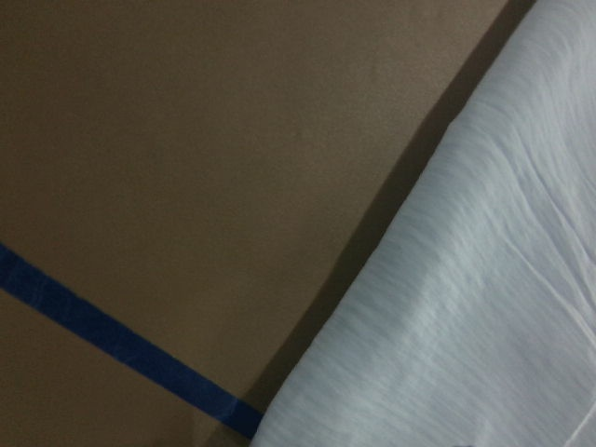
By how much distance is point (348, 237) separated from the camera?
0.17m

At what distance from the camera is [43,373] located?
127mm

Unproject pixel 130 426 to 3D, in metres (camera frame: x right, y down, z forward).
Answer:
(-0.054, 0.064, 0.139)

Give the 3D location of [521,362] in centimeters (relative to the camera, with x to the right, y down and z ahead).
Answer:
(10.3, 6.3, 20.0)

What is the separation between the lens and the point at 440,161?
6.97 inches

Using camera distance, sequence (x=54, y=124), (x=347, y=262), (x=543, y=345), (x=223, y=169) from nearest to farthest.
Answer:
(x=54, y=124)
(x=223, y=169)
(x=347, y=262)
(x=543, y=345)

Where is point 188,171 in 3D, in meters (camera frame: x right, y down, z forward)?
(-0.035, -0.017, 0.138)

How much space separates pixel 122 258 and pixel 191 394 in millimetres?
52

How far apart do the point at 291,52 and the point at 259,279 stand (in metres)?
0.08

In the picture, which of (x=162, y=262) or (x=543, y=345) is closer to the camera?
(x=162, y=262)

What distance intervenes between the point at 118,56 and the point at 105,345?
8.7 centimetres

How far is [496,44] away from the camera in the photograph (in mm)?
185

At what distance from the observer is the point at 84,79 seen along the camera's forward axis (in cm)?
12.4

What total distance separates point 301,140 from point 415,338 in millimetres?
89

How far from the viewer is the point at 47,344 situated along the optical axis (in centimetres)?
12.7

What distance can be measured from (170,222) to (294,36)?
75 mm

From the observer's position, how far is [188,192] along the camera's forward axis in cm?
13.9

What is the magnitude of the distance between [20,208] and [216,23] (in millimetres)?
80

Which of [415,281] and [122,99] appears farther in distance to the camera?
[415,281]

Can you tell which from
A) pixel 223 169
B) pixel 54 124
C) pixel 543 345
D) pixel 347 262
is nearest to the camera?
pixel 54 124

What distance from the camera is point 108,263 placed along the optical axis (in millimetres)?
132

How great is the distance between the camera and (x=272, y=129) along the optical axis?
0.485 feet

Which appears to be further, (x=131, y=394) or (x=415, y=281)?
(x=415, y=281)
